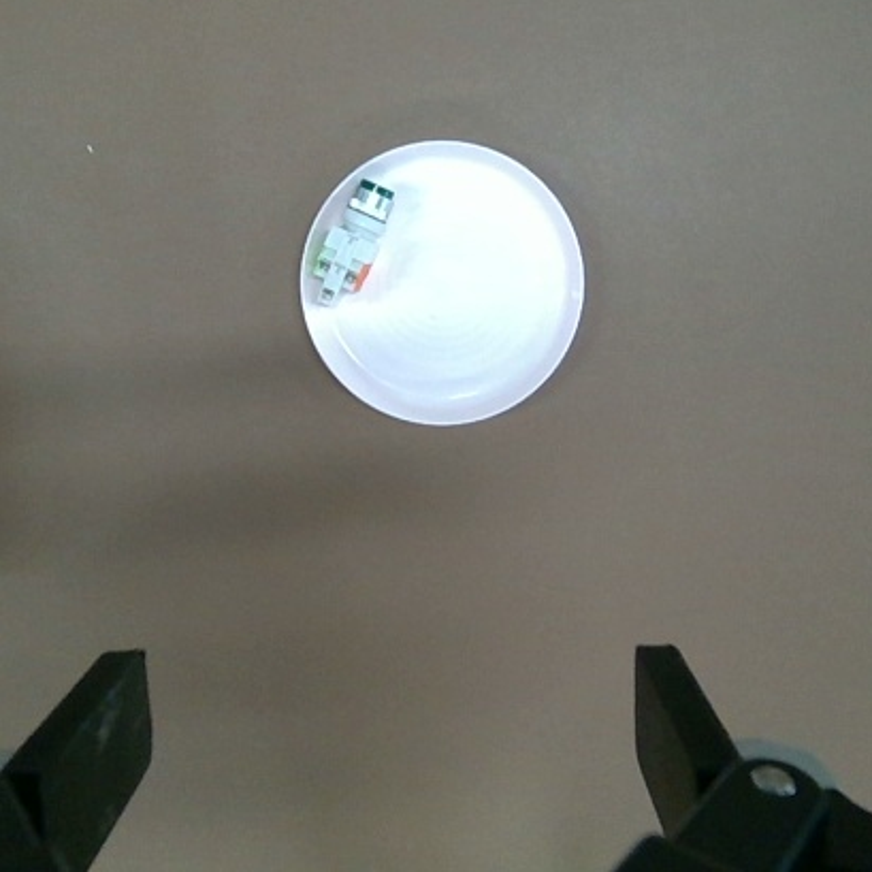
The plate seen at (457,327), left of the hand or right of it?
Options: left | right
right
I'm the arm. In my wrist camera, how far is the plate seen at (457,327) above or below where I'm pointing?
Options: 3.8 centimeters up | 3.8 centimeters down
3.8 centimeters up
What is the depth gap between the gripper fingertips and the plate seen at (457,327), along the approach direction only?
Options: 39.7 centimeters | 22.1 centimeters
39.7 centimeters
